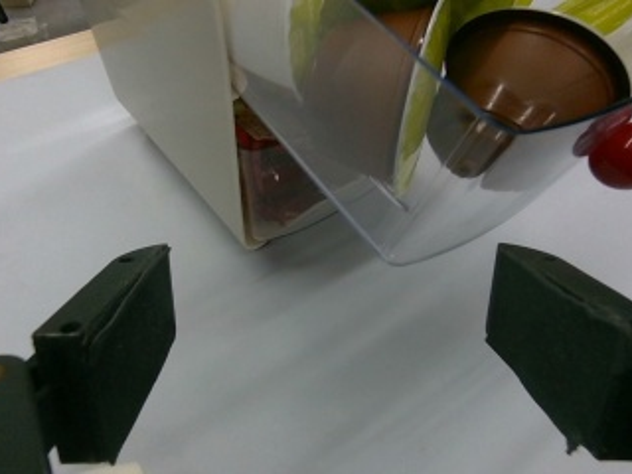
Please tell me the depth of the surface at (89, 36) as seen from the camera.
[a] 40.3 cm [b] 18.8 cm
a
Tell me how far into the scene the surface at (283, 119) sits, measured from the camera.
[a] 36.6 cm [b] 22.1 cm [c] 60.7 cm [d] 13.3 cm
d
From the viewpoint of this shot, is the surface at (348, 419) under 7 cm away?
[a] Yes [b] No
b
Distance to the surface at (198, 168) exceeds distance to the surface at (239, 56) by how much?
[a] 4.9 cm [b] 7.5 cm [c] 11.4 cm [d] 17.5 cm
b
